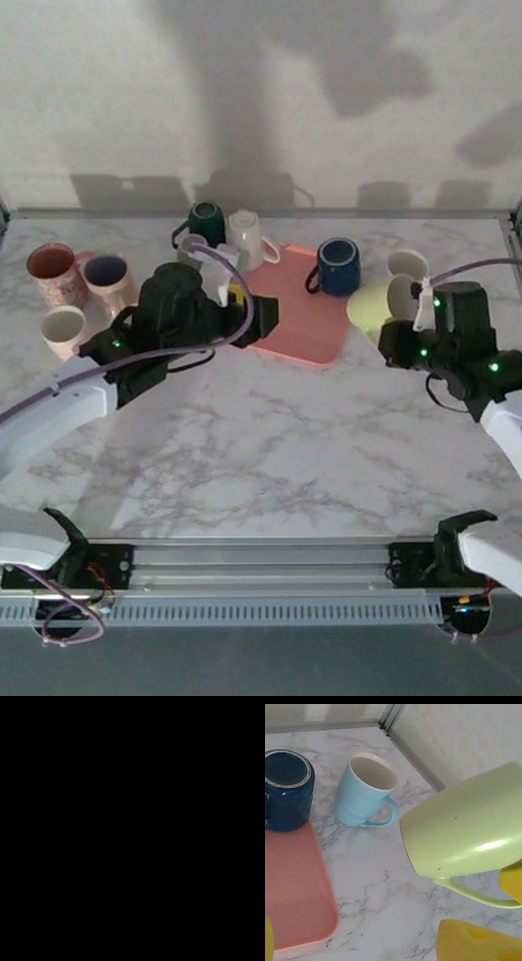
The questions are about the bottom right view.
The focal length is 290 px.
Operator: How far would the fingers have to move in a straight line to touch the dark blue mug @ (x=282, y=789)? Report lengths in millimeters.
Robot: The dark blue mug @ (x=282, y=789) is located 298 millimeters from the end effector's fingertips.
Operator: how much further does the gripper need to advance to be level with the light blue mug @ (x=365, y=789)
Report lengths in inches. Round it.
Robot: The remaining forward travel before the fingers are even with the light blue mug @ (x=365, y=789) is 13 inches.
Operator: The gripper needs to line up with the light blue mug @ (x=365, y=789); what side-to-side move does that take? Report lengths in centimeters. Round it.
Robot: The left/right displacement of the light blue mug @ (x=365, y=789) relative to the tool tip is 1 centimeter right.
